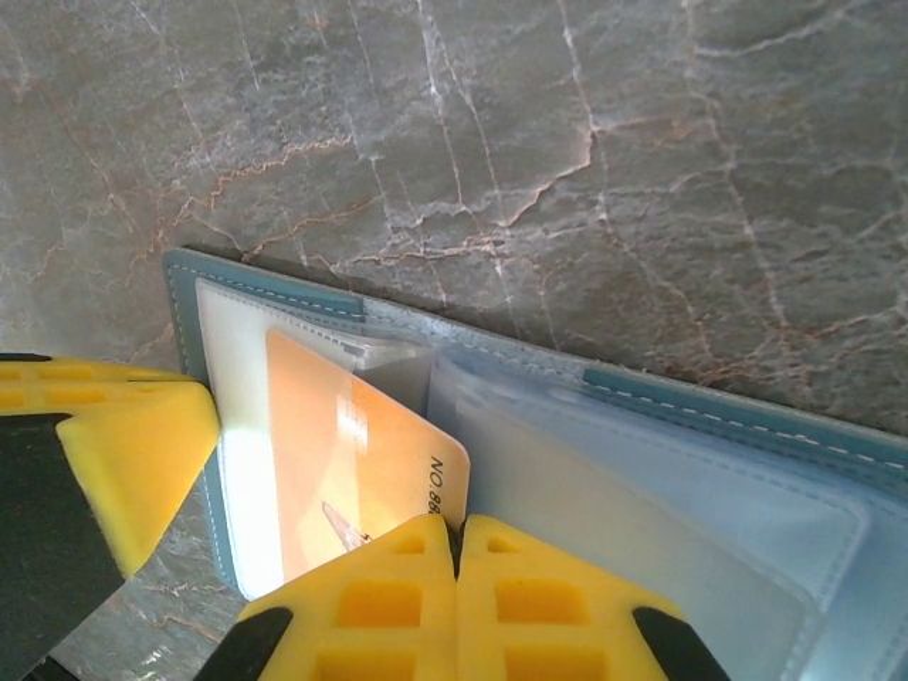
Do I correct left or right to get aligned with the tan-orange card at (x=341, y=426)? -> Relative to my fingers, the tan-orange card at (x=341, y=426) is on my left.
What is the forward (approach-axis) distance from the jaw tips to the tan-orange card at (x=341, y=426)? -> In the gripper's forward direction, the gap from the tips to the tan-orange card at (x=341, y=426) measures 19 millimeters.
